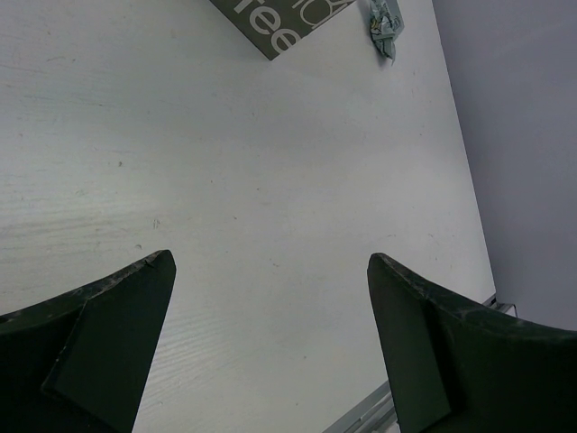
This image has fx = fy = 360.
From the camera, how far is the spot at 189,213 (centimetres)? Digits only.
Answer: 25.9
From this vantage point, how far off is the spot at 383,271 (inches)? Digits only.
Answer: 5.0
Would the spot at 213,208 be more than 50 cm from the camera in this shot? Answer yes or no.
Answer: No.
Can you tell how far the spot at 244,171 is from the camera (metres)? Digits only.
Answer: 0.301
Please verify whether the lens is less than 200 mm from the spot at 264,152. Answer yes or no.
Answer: No.
